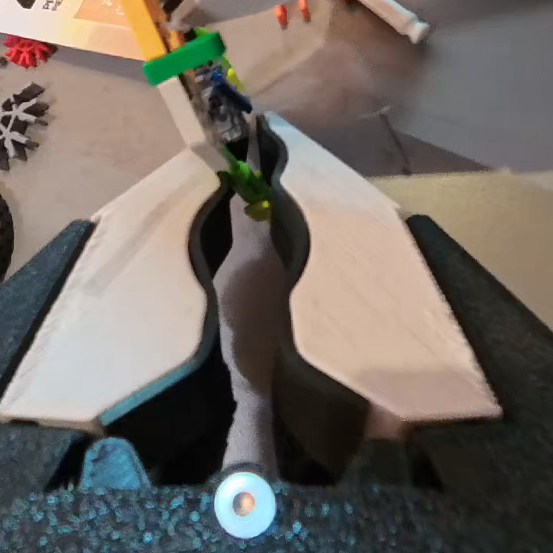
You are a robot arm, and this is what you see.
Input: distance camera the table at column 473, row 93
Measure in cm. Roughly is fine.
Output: 13
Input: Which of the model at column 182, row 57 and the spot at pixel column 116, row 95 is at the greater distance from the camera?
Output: spot at pixel column 116, row 95
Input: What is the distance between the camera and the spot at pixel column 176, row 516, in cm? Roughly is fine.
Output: 6
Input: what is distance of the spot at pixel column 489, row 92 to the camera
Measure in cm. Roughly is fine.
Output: 13
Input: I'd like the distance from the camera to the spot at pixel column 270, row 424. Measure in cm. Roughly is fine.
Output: 15
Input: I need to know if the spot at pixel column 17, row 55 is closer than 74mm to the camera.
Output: No
